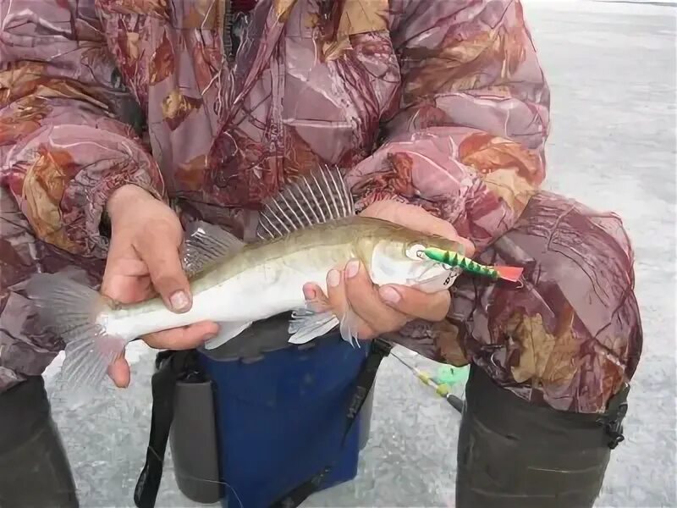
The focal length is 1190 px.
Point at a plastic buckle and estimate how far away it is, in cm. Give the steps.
Location: (617, 427)
Endpoints: (611, 449), (624, 402)
Size in pixels = sqrt((624 - 611)**2 + (449 - 402)**2) = 49 px
Real size ~ 4.4 cm
Depth = focal length * real size / size in pixels = 1190 * 4.4 / 49 = 106.9 cm
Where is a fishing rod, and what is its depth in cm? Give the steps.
Location: (433, 384)
Endpoints: (391, 351), (462, 407)
Size in pixels = sqrt((462 - 391)**2 + (407 - 351)**2) = 90 px
Real size ~ 11.3 cm
Depth = focal length * real size / size in pixels = 1190 * 11.3 / 90 = 149.4 cm
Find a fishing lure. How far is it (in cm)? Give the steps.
Location: (471, 264)
Endpoints: (419, 251), (520, 276)
Size in pixels = sqrt((520 - 419)**2 + (276 - 251)**2) = 104 px
Real size ~ 8.3 cm
Depth = focal length * real size / size in pixels = 1190 * 8.3 / 104 = 95.0 cm
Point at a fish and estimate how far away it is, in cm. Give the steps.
Location: (250, 276)
Endpoints: (46, 327), (456, 242)
Size in pixels = sqrt((456 - 46)**2 + (327 - 242)**2) = 419 px
Real size ~ 35.5 cm
Depth = focal length * real size / size in pixels = 1190 * 35.5 / 419 = 100.8 cm
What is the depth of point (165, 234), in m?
1.032
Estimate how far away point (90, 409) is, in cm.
147.0
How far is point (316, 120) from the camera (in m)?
1.160
